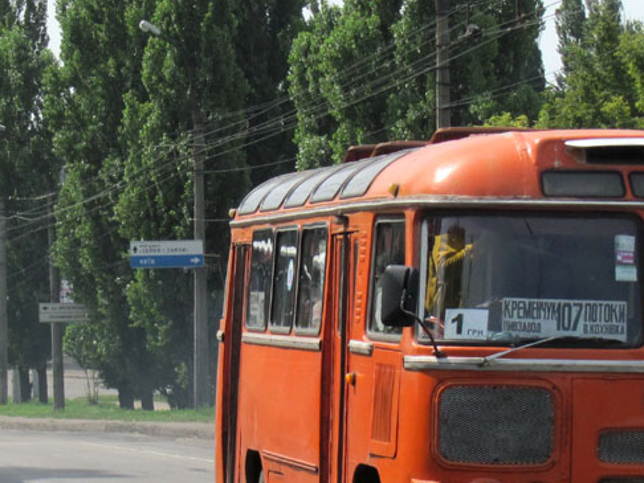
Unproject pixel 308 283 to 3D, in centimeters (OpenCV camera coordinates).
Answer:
(-8, 24, 1007)

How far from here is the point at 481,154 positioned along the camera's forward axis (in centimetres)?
817

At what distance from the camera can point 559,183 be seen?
26.6ft

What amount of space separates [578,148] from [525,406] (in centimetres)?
121

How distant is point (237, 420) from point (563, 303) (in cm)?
422

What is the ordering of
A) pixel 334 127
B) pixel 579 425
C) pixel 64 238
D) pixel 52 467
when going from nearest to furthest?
pixel 579 425, pixel 52 467, pixel 334 127, pixel 64 238

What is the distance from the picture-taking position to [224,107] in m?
46.5

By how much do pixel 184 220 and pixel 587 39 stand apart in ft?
38.3

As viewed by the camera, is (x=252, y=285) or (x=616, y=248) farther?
(x=252, y=285)

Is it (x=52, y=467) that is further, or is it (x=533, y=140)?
(x=52, y=467)

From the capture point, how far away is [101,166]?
51995mm

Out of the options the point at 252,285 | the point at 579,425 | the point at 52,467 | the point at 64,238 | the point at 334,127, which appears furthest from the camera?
the point at 64,238

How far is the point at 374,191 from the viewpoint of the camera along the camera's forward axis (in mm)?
8926

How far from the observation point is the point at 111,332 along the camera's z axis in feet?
179

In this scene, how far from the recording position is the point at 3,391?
64922mm

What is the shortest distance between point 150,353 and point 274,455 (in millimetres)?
44135

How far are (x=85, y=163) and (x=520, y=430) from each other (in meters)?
45.3

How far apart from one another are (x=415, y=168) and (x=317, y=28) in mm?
34803

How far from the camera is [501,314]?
796 cm

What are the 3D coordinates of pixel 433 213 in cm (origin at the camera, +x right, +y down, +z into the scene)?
(51, -13, 814)

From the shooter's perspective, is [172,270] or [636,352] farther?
[172,270]

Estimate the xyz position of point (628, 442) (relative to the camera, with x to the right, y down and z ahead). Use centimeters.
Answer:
(134, 88, 788)

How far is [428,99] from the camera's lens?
125ft
